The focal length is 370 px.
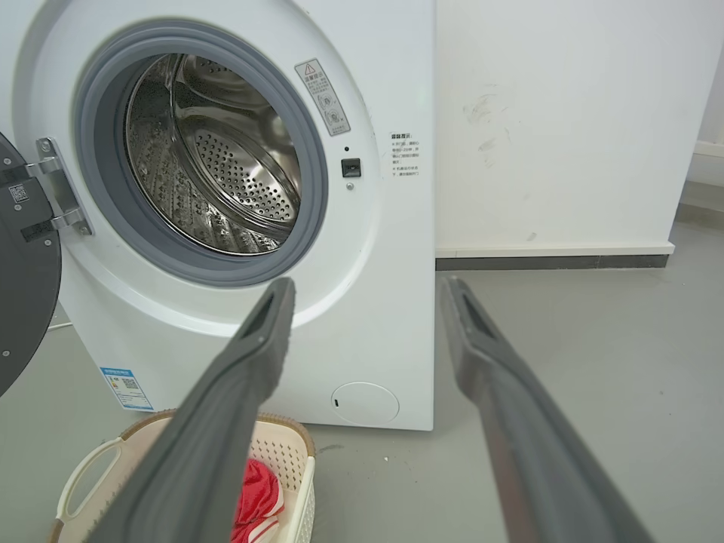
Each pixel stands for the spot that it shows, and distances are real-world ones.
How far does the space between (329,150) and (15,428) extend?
0.918 m

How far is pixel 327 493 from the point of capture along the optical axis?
602 millimetres

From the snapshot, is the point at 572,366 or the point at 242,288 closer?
the point at 242,288

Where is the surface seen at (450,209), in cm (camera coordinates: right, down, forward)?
(24.7, -17.7, 105.8)

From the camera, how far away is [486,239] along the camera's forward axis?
1.087 m

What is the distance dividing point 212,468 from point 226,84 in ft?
2.838

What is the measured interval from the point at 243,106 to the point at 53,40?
15.70 inches

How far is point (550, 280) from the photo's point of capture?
41.81 inches

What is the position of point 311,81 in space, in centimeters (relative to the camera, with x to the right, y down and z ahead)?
(-5.6, -20.7, 40.4)

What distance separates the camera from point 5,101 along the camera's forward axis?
44.7 centimetres

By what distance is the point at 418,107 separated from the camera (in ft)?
1.262

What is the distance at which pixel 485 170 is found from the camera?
993 millimetres

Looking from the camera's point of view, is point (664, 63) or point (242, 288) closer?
point (242, 288)

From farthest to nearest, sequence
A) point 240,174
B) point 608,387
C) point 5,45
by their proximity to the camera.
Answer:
1. point 240,174
2. point 608,387
3. point 5,45

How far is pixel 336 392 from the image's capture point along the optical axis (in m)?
0.623

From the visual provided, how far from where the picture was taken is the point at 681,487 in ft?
1.813

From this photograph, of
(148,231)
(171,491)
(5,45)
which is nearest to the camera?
(171,491)

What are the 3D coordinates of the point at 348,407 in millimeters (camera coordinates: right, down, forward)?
(-26, 232, 641)

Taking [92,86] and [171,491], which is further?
[92,86]

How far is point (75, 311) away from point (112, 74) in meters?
0.398

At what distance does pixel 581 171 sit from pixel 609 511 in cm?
108.9

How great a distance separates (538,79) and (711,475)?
84.1 cm

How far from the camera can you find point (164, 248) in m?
0.569
